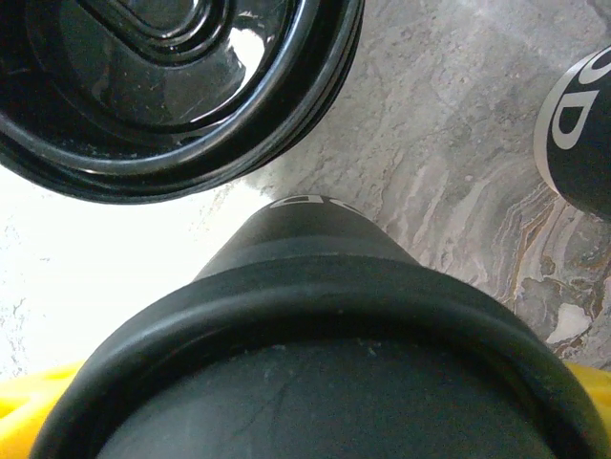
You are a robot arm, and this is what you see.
Q: How far back from the lens is the takeout coffee at pixel <315, 383>?
A: 48 mm
Q: How far back from the lens is the spot at pixel <235, 32>?
A: 77 mm
Q: How far back from the lens is the spot at pixel <4, 131>?
A: 71 mm
Q: How far back from the lens is the spot at pixel <528, 43>?
A: 136 mm
Q: How far back from the lens is the spot at pixel <83, 118>?
A: 83 mm
Q: How far back from the lens is the spot at pixel <294, 99>?
A: 65 mm
Q: What is the distance between the camera and the spot at pixel <419, 45>?
A: 135 mm
